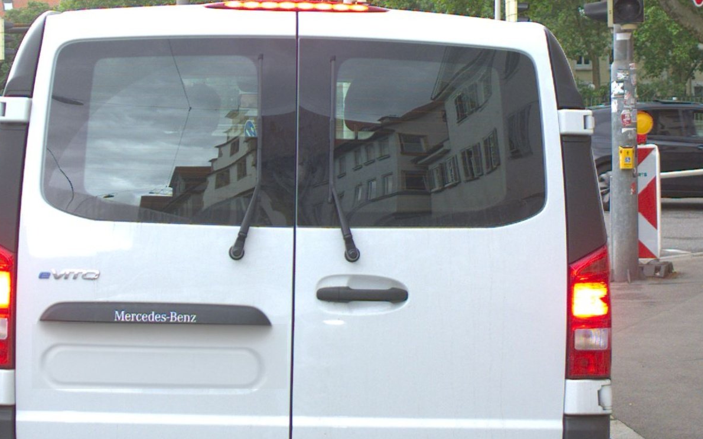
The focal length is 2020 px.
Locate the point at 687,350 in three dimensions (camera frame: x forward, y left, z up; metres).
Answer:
(13.00, -2.13, -0.83)

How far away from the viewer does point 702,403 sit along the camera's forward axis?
10.6 meters

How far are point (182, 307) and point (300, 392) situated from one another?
39 centimetres

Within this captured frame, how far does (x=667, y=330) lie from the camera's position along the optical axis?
14.2 m

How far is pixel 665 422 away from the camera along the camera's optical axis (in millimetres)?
9874

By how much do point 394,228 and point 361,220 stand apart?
0.14 meters

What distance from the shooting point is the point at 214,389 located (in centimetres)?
542

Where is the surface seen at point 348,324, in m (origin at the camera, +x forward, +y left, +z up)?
(5.44, 0.01, -0.28)

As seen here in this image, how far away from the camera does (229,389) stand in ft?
17.8

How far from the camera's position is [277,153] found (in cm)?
549

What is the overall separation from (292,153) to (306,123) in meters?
0.10

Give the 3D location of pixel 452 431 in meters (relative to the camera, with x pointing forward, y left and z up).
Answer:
(5.49, -0.27, -0.57)

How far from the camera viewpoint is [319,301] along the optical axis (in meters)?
5.43

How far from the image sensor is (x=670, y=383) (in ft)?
37.0

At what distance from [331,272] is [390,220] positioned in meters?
0.21

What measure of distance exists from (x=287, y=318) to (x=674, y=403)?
17.9 ft

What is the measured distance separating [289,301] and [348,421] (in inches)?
14.1

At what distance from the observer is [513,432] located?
217 inches
